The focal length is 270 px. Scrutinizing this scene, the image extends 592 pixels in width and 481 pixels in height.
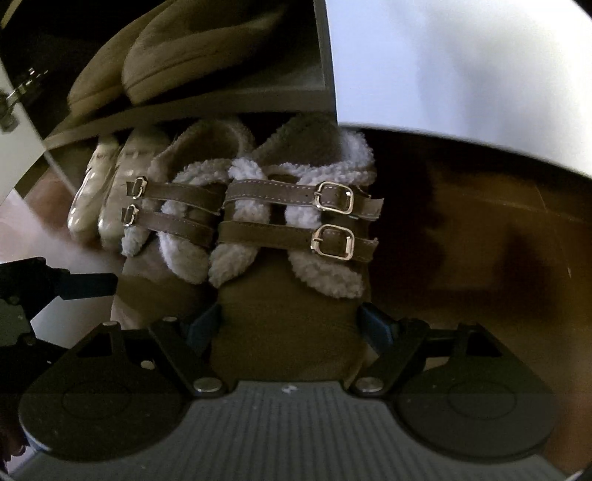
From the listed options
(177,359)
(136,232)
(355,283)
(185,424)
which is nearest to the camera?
(185,424)

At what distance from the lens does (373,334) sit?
0.106 m

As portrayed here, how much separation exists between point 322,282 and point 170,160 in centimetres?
15.4

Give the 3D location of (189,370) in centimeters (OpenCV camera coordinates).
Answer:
(-2.6, 3.4, 6.2)

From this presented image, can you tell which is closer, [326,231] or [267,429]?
[267,429]

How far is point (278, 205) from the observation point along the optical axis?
161 mm

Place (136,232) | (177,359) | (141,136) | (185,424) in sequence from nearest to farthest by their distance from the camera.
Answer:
(185,424), (177,359), (136,232), (141,136)

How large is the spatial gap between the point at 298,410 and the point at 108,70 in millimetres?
266

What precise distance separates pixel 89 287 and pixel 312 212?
0.178 metres

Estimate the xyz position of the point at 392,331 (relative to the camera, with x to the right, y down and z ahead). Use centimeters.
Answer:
(3.7, 3.4, 9.1)

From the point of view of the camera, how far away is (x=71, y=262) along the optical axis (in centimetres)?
29.8

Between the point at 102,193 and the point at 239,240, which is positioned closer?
the point at 239,240

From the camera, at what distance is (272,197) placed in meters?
0.158

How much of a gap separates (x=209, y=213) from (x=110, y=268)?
0.195 meters

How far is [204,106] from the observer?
16.2 centimetres

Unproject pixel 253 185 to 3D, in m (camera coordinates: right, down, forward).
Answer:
(-0.021, -0.031, 0.161)

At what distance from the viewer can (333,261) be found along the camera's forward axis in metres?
0.146

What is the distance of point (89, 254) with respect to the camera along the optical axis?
0.298 metres

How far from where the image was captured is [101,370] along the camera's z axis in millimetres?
51

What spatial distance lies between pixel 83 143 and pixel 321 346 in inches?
17.93

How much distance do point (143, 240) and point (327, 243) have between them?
0.143 meters

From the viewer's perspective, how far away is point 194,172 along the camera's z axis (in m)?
0.189
